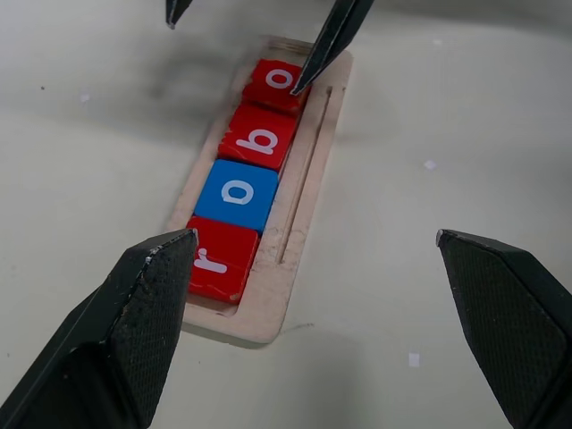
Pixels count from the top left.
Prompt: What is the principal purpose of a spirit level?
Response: A spirit level is used to check whether a surface is horizontal or vertical.

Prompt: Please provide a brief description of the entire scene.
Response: A light wooden tray rests on a pale surface and holds a row of four lettered tiles, three red and one blue. Two dark gripper fingers extend into view from the lower left and right, and further dark pointed tips appear near the top, one of them close to the uppermost tile.

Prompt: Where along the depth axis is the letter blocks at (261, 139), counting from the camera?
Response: 170 mm

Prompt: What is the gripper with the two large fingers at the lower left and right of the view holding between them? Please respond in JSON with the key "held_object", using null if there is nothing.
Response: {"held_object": null}

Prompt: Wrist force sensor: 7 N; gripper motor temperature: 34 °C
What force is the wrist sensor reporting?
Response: The wrist sensor is reporting a force of 7 N.

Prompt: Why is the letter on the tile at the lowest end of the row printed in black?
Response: The letter on that tile is printed in white, not black.

